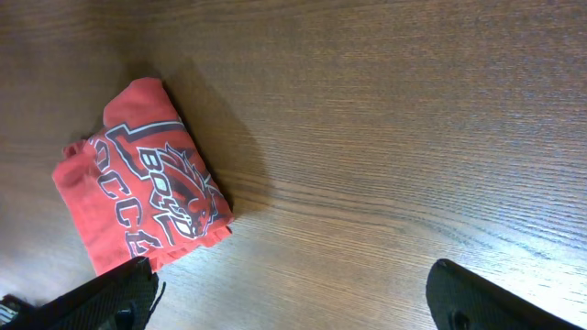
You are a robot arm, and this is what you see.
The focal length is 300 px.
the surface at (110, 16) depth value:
31.5 cm
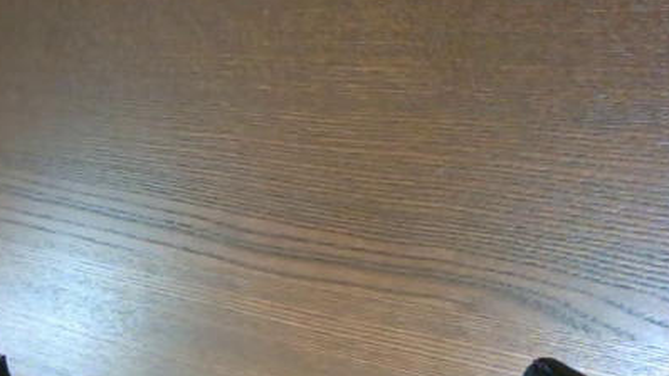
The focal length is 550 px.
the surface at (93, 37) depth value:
27.6 cm
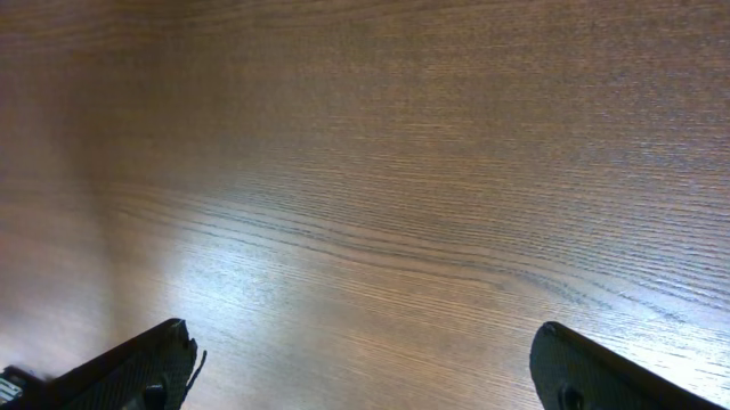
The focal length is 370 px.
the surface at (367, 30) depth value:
23.6 cm
